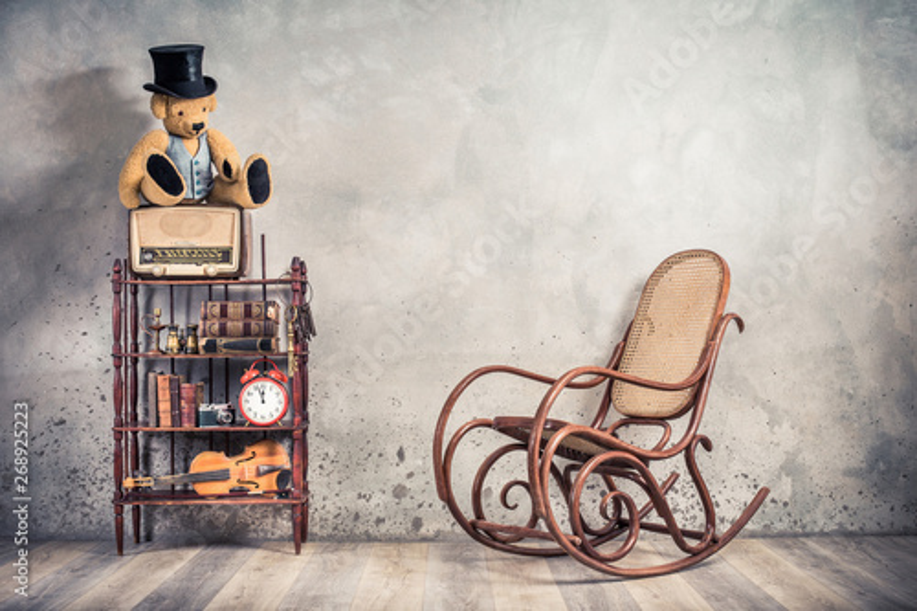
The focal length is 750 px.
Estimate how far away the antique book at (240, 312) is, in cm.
274.0
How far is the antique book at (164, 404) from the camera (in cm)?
274.6
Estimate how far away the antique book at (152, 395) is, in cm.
275.8
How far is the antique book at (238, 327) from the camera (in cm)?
272.5
